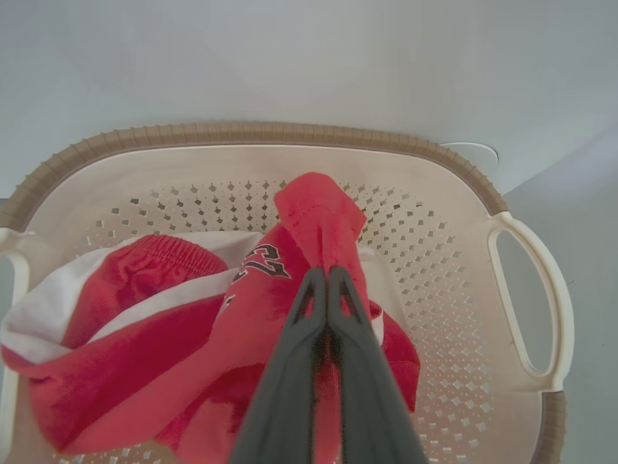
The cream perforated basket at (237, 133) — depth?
Its depth is about 0.196 metres.
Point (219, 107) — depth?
Its depth is about 0.180 metres.
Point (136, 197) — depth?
Its depth is about 0.223 metres.
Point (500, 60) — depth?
Its depth is about 0.157 metres.
